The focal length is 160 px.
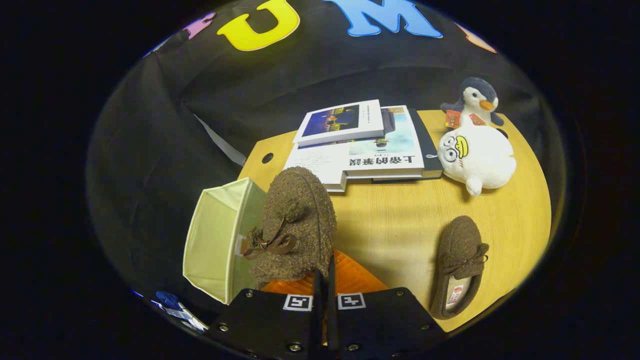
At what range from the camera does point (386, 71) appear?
394mm

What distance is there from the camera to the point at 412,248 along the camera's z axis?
256mm

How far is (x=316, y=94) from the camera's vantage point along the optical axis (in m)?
0.54

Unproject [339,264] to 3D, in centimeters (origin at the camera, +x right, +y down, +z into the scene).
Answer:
(1.1, 6.7, 11.1)

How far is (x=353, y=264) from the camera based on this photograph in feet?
0.36

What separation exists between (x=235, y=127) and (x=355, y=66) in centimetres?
69.4

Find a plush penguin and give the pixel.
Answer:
(477, 100)

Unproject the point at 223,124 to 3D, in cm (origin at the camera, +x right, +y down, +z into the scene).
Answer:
(-57.0, -39.8, 73.3)

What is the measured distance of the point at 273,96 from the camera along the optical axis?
566mm

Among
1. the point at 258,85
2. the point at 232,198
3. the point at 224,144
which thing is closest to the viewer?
the point at 232,198

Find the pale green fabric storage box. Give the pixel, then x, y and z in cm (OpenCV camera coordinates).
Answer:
[212, 240], at (-29.2, 16.0, 33.2)

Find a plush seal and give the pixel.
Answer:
(477, 157)

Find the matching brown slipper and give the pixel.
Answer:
[460, 265]

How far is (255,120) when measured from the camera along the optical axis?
689 millimetres

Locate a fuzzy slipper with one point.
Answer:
(295, 225)

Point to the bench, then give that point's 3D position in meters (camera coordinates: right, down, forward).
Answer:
[400, 225], at (0.148, 0.088, 0.293)

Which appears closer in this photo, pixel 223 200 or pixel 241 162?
pixel 223 200

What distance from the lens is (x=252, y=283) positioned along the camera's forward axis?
0.671 ft

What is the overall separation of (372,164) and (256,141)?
73.3 centimetres

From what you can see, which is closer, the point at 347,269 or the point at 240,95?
the point at 347,269

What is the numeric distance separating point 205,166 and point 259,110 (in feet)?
1.68

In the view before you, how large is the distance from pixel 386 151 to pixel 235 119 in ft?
2.54

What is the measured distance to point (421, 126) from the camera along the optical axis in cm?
35.5
